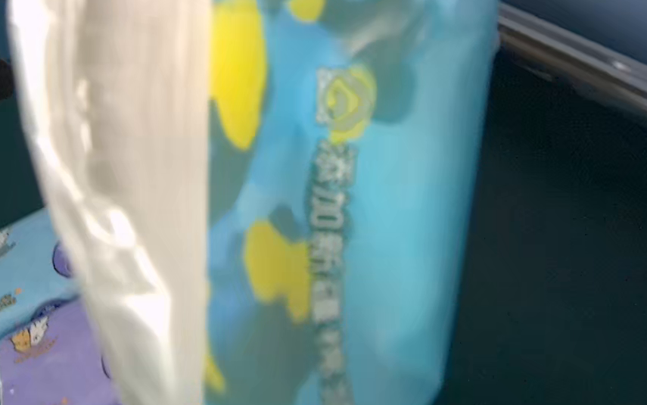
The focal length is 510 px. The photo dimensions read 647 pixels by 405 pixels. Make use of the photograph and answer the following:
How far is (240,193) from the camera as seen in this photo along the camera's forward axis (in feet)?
0.18

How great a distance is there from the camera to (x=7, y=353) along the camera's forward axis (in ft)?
1.44

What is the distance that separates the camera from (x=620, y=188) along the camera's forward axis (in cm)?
56.1

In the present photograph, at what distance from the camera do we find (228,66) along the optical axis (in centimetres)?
5.2

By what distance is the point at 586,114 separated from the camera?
0.61 m

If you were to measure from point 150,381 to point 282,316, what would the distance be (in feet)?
0.05

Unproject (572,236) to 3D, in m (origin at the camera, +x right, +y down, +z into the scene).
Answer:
(0.231, 0.023, 0.538)

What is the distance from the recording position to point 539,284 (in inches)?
20.40

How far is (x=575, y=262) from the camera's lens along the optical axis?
526 mm

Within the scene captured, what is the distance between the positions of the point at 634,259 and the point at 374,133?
54.3 centimetres

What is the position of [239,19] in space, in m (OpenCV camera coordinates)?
(-0.009, -0.018, 0.051)

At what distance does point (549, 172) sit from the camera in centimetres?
57.4

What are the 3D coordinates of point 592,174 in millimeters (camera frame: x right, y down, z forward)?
(270, -34, 571)

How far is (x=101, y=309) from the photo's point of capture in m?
0.06
